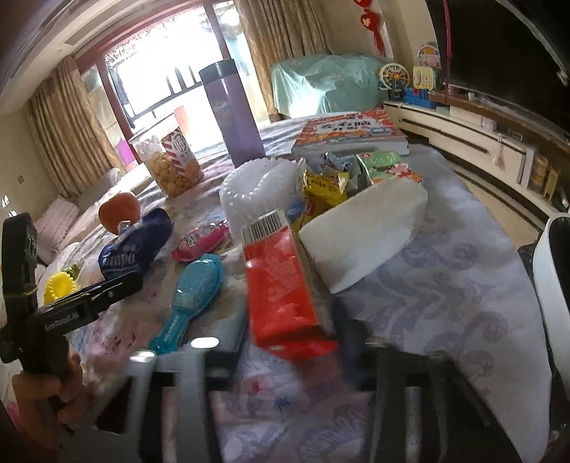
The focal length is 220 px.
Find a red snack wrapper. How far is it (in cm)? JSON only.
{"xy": [285, 325], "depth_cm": 9.0}
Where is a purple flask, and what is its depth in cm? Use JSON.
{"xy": [220, 77], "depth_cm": 25.5}
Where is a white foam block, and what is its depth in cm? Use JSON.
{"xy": [355, 237], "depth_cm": 11.6}
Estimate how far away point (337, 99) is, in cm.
126.1
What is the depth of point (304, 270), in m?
0.110
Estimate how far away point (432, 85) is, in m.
0.919
